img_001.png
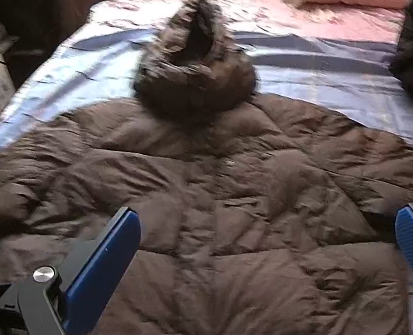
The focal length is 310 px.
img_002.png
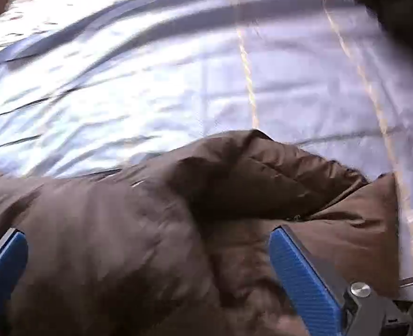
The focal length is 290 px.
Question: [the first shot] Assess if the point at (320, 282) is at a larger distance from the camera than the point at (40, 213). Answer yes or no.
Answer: no

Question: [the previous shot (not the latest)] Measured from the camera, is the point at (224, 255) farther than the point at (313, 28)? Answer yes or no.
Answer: no

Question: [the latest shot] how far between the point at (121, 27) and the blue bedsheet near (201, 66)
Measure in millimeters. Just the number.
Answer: 194

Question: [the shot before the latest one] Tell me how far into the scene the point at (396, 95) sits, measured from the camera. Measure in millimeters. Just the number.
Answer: 608

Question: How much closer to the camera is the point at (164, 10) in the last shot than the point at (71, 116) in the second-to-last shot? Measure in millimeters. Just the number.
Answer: 98

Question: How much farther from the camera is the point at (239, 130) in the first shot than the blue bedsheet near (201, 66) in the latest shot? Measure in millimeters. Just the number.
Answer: 135

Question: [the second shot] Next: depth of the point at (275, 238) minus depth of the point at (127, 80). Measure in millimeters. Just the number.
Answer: -279

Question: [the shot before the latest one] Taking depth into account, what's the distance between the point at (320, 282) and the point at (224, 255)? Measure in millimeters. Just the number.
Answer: 128

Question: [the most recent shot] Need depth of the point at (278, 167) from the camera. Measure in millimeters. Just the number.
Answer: 235

